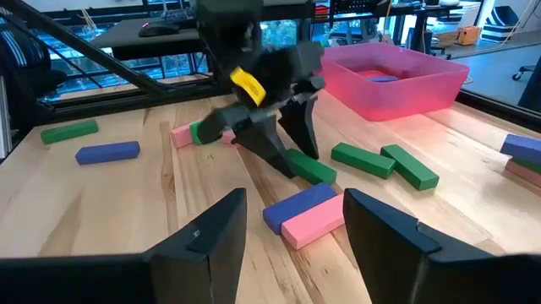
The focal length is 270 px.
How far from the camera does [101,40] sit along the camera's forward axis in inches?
33.11

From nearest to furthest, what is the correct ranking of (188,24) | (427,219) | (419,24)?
(427,219)
(188,24)
(419,24)

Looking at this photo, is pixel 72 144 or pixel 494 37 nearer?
pixel 72 144

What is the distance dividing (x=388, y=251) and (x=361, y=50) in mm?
639

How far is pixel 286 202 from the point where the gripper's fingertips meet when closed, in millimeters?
164

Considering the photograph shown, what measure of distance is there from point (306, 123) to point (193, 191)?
6.08 inches

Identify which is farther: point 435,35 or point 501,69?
point 435,35

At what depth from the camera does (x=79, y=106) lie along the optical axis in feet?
1.660

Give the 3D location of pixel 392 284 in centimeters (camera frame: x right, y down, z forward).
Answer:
(3.1, 3.5, 7.3)

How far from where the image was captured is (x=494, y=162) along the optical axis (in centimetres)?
33.4

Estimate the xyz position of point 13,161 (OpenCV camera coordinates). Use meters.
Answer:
(-0.371, 0.013, 0.384)

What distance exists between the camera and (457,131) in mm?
403

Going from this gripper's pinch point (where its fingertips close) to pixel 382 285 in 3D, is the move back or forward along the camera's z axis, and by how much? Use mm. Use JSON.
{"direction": "back", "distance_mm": 31}

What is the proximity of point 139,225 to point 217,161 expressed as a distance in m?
0.124

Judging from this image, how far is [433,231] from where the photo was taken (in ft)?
0.233

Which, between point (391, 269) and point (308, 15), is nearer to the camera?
point (391, 269)

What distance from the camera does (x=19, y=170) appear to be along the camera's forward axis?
364 millimetres

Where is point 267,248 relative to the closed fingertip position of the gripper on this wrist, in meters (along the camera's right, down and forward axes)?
(-0.019, 0.066, 0.132)

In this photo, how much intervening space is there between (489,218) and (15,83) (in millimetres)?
672

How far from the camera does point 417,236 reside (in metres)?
0.068

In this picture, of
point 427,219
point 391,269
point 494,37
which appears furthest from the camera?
point 494,37

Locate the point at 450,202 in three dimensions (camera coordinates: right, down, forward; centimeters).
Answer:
(17.8, 5.1, 28.0)

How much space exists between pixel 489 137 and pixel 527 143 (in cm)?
10.5

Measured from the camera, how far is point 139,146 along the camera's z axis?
1.270 feet

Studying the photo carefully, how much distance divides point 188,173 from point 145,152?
0.094 meters

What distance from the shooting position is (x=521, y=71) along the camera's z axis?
293.9 cm

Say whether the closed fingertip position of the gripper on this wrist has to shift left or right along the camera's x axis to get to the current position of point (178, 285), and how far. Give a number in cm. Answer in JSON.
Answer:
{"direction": "left", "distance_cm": 2.7}
